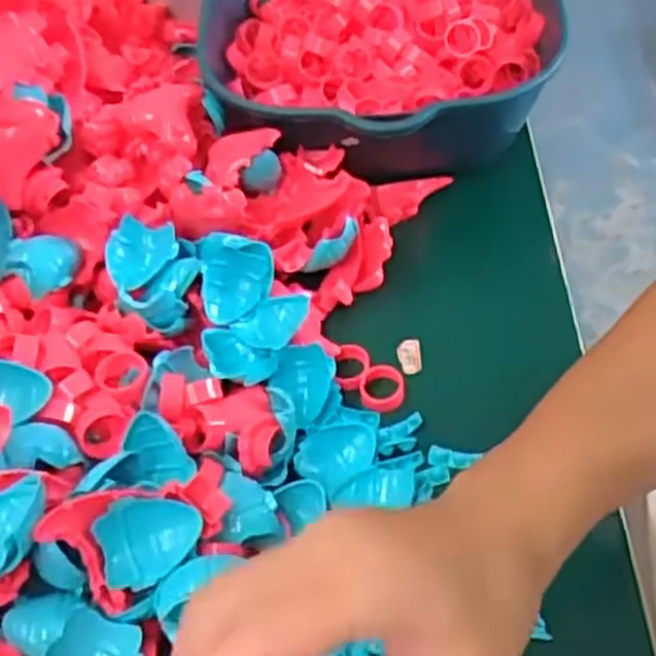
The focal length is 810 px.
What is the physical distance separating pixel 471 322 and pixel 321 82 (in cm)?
19.4

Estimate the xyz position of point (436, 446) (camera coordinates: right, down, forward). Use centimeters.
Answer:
(6.1, 6.6, 45.6)

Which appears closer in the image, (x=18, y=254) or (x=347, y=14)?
(x=18, y=254)

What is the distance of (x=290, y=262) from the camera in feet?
1.652

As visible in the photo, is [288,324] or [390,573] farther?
[288,324]

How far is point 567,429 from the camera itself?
1.082 feet

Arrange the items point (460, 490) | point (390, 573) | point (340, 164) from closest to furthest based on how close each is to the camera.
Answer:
point (390, 573)
point (460, 490)
point (340, 164)

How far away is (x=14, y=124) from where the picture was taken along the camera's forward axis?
18.31 inches

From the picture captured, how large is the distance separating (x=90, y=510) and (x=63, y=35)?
0.315m

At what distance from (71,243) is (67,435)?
12.6cm

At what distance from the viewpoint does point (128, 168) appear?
0.509 meters

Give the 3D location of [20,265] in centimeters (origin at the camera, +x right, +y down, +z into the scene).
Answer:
(-17.2, -3.6, 47.4)

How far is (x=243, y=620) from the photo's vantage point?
233 millimetres

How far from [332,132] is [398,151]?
0.067m

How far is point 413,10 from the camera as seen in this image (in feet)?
1.811

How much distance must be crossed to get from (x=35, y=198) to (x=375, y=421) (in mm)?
240

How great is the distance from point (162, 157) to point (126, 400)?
0.156 meters

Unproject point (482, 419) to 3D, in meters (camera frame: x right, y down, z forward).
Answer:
(0.091, 0.053, 0.473)

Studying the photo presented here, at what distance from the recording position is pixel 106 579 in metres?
0.376

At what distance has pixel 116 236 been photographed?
0.481 meters

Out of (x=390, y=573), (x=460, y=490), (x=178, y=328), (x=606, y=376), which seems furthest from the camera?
(x=178, y=328)

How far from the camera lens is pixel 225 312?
48.2 cm

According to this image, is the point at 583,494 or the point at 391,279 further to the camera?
the point at 391,279
